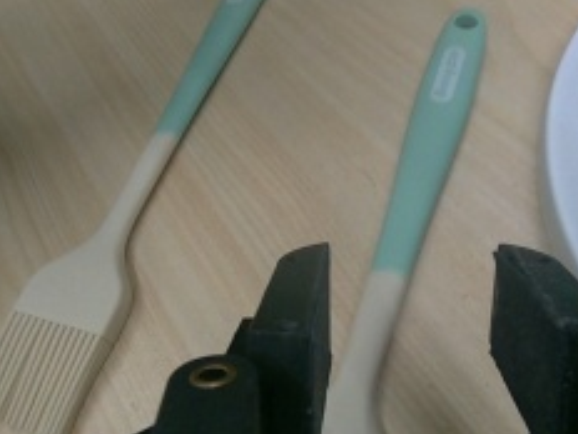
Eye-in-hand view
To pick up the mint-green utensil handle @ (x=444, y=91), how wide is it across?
roughly 0.6 inches
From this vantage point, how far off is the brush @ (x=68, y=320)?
roughly 6.0 inches
